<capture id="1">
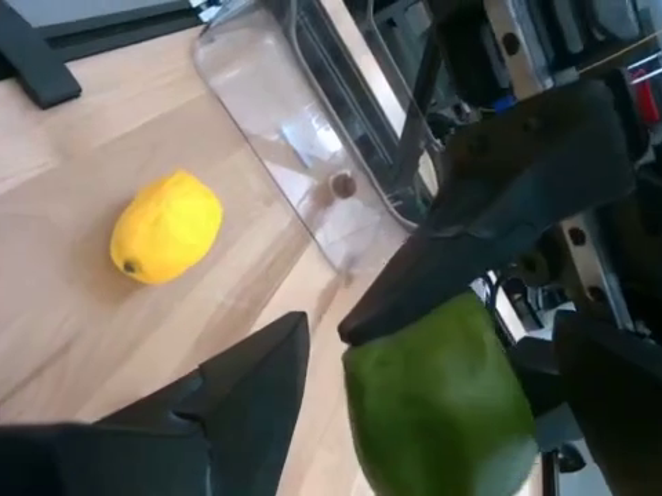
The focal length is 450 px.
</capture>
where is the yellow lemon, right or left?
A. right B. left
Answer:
B.
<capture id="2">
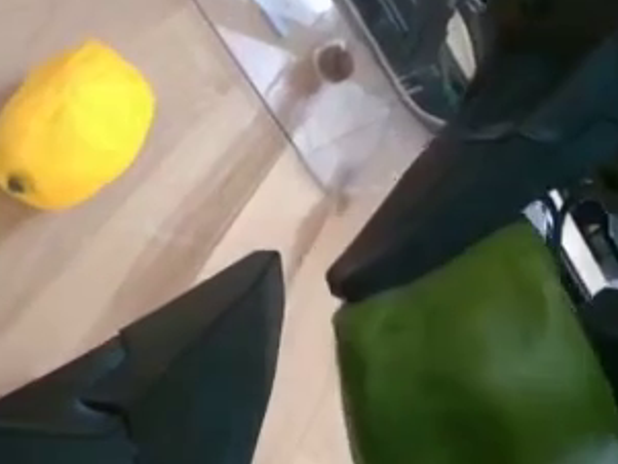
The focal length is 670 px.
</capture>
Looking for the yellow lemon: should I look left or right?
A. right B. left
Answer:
B.
